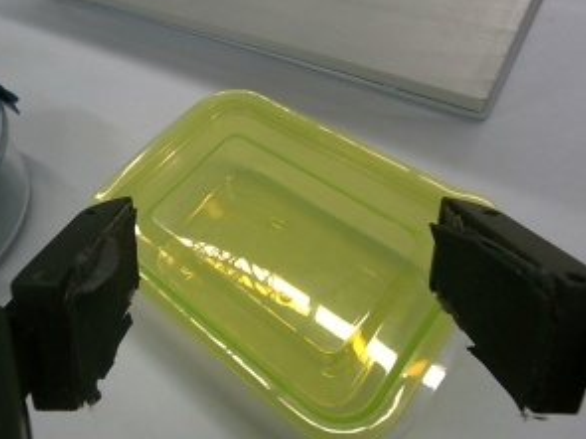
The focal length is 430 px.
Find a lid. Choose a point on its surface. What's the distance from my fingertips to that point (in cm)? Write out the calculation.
Where the fingertips would meet: pixel (281, 233), depth ~ 11.2 cm
Lid: pixel (285, 215), depth ~ 22.7 cm
Ahead = object depth - fingertip depth = 22.7 - 11.2 = 11.5 cm
Right of the fingertips ~ 1.1 cm
Down from the fingertips ~ -0.1 cm
Straight-line distance = sqrt(ahead**2 + right**2 + down**2) = sqrt(11.5**2 + 1.1**2 + (-0.1)**2) = 11.6 cm
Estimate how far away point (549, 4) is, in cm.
30.4
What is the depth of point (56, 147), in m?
0.294
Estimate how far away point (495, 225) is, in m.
0.085
